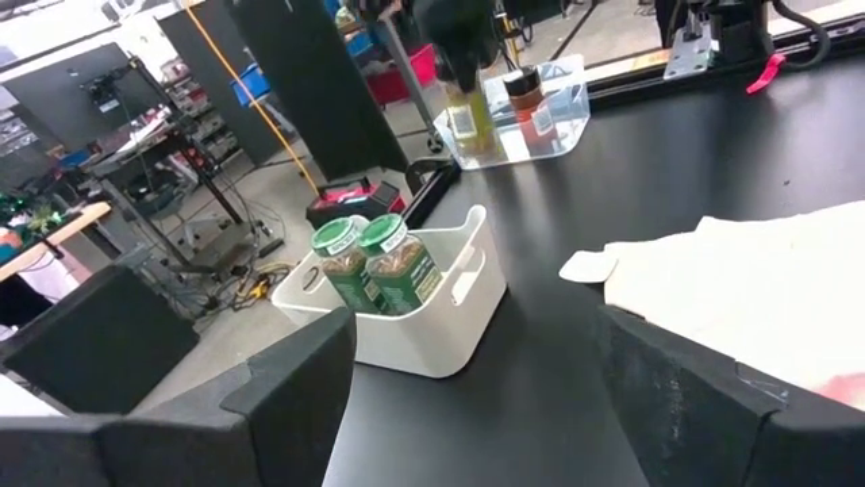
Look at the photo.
<question>Should you shift left or right to be lined up with the spice jar seen at (403,271)?</question>
<answer>left</answer>
<question>What's the forward offset of the spice jar seen at (403,271) from the fingertips along the tool axis (centimeters)? Just the number.</question>
<answer>24.1</answer>
